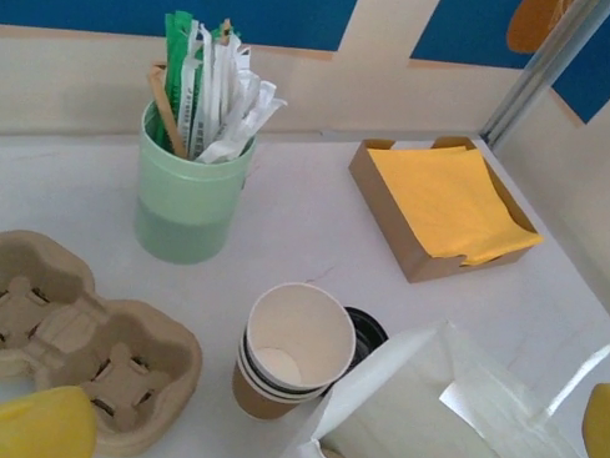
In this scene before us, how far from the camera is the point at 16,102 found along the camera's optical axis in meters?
0.57

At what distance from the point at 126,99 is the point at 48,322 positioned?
0.33 meters

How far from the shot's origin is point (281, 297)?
415mm

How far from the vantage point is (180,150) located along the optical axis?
483mm

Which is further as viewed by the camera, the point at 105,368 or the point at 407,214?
the point at 407,214

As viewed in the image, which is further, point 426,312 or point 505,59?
point 505,59

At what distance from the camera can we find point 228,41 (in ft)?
1.45

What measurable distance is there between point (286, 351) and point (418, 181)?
335 millimetres

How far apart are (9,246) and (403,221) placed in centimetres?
42.4

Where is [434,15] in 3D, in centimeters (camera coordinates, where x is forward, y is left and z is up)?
(67.6, -18.2, 29.9)

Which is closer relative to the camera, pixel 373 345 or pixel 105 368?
pixel 105 368

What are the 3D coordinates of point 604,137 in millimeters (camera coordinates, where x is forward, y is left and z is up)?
(757, -480, 146)

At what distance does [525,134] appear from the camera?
34.89 inches

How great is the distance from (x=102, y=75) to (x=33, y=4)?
103 millimetres

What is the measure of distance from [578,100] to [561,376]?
46.0 centimetres

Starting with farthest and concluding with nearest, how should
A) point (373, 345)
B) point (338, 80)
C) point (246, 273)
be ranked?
1. point (338, 80)
2. point (246, 273)
3. point (373, 345)

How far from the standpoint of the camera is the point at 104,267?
1.689 ft

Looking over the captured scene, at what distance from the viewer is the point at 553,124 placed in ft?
2.74

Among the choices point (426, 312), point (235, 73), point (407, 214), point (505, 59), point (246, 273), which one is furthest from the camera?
point (505, 59)

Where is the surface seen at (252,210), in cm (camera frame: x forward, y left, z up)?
(62.2, 6.5, 2.4)

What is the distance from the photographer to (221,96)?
45.8cm

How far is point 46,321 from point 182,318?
141mm

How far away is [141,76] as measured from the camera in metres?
0.60
